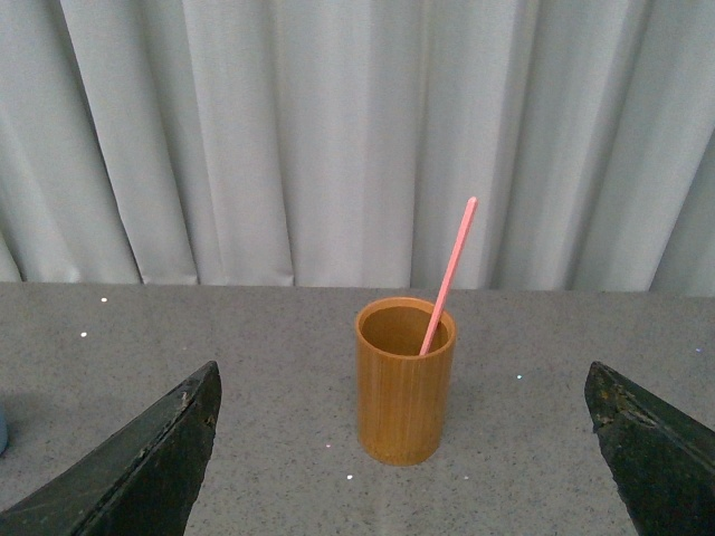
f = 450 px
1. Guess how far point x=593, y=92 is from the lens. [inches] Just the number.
20.4
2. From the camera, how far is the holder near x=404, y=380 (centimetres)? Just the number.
34.3
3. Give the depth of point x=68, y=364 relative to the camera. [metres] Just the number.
0.512
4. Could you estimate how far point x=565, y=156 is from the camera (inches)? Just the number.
22.3
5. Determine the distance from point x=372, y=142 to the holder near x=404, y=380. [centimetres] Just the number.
30.7
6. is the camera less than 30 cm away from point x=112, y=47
no
